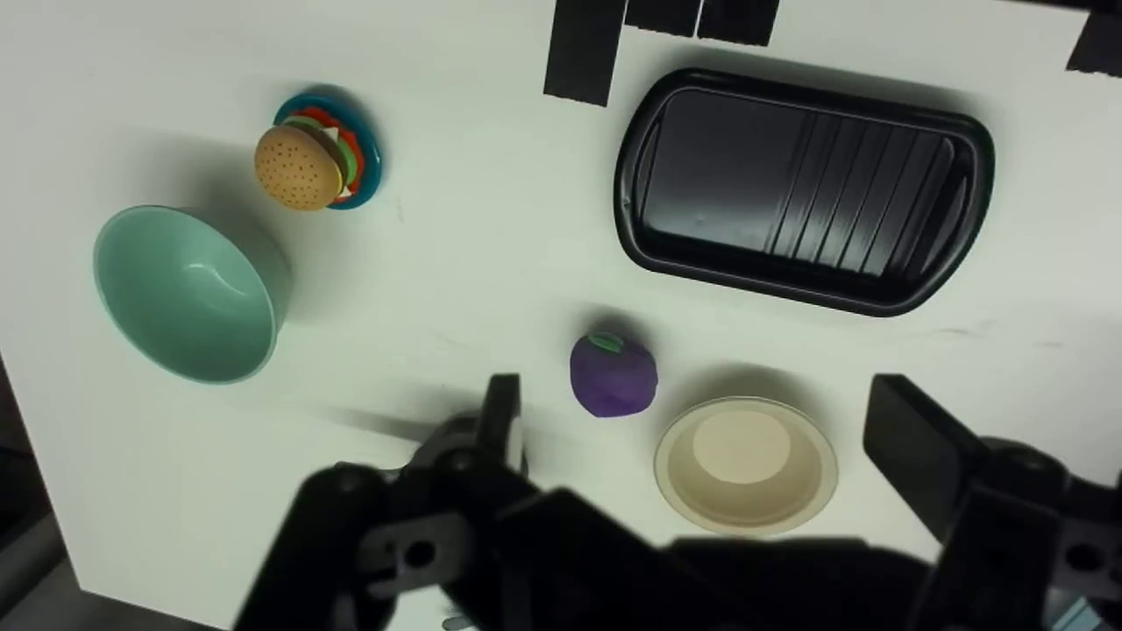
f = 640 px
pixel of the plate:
(745, 464)
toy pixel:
(614, 374)
